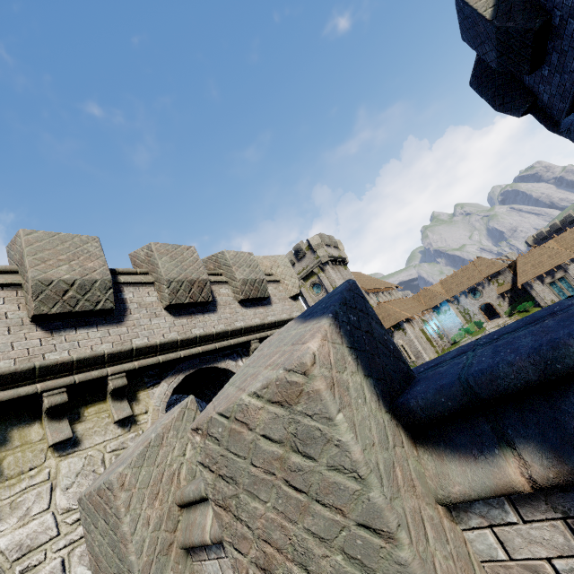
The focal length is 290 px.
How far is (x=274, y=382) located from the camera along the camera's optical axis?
1.64 metres

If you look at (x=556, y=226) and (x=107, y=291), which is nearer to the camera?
(x=107, y=291)

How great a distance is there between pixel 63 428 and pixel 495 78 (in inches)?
485

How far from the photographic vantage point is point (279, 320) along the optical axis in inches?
397

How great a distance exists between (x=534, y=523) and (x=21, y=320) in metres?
7.04

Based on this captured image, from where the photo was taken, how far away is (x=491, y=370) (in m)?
1.49

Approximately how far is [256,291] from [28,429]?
6.29 m

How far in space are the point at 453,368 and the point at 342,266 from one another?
3845 centimetres

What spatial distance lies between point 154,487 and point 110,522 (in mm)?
505

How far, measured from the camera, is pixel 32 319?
5152mm

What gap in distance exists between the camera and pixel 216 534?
269 cm

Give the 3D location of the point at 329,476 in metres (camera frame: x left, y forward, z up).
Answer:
(-0.21, 1.44, -0.95)

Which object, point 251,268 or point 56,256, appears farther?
point 251,268

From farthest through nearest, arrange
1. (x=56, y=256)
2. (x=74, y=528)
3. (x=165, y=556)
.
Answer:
(x=56, y=256)
(x=74, y=528)
(x=165, y=556)

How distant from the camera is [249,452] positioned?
1.78 meters

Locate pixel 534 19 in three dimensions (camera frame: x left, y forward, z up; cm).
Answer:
(-412, 479, 446)

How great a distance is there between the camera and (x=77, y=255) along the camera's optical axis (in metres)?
5.96

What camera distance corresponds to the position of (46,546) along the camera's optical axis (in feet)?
13.8

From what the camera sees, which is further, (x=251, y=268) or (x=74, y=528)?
(x=251, y=268)

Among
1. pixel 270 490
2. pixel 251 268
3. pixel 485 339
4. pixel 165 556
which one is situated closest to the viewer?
pixel 270 490

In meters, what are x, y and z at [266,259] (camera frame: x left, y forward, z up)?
(0.84, 11.95, 1.14)

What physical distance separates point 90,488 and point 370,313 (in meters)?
4.04

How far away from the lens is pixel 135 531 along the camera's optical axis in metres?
2.94
